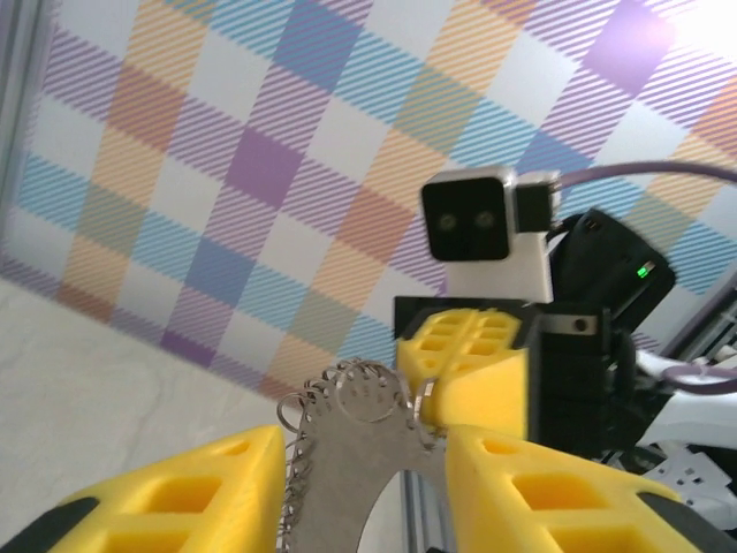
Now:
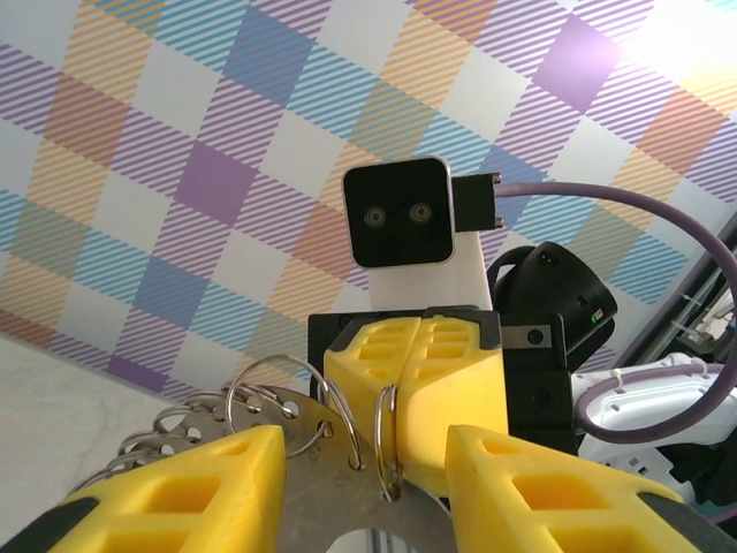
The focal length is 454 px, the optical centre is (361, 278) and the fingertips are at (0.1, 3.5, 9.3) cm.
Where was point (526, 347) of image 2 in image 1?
[572, 333]
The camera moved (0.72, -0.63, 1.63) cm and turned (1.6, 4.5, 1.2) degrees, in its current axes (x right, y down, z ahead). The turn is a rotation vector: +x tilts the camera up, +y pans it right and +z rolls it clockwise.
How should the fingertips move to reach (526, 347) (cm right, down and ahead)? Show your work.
In image 1: (572, 333)
Lens distortion: small
Without the rotation = (572, 333) rotated by (-1.6, -4.5, -1.2) degrees = (532, 340)
Disparity in y = 340 − 347 = -7 px, too small to triangulate
Depth ≈ 17.6 cm
Right of the camera = (x − centre x) × depth / focal length = (526 − 361) × 17.6 / 454 = 6.4 cm
Down from the camera = (y − centre y) × depth / focal length = (347 − 278) × 17.6 / 454 = 2.7 cm
From the fingertips = (right, down, depth) − fingertips = (6.4, 2.7, 17.6) − (0.1, 3.5, 9.3) = (6.3, -0.8, 8.3) cm
If I closed now, would that point be between the fingertips? no
